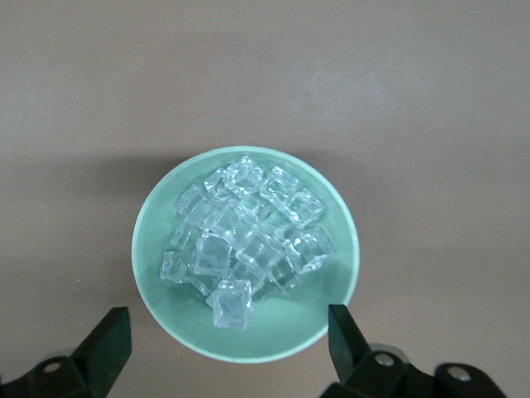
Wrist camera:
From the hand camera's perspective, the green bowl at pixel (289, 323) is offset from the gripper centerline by three centimetres down.
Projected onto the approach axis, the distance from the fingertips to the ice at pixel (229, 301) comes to six centimetres.
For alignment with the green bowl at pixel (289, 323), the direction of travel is right.
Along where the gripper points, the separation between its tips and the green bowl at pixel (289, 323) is five centimetres.
